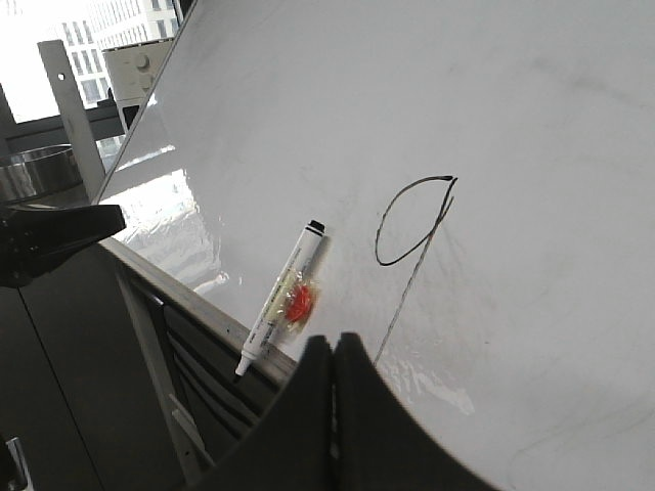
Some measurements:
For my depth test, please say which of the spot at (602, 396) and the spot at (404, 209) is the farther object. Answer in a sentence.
The spot at (404, 209) sits farther back.
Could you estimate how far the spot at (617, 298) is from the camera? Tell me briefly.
About 24.6 cm.
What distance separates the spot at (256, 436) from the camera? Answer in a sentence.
I'd estimate 7.4 cm.
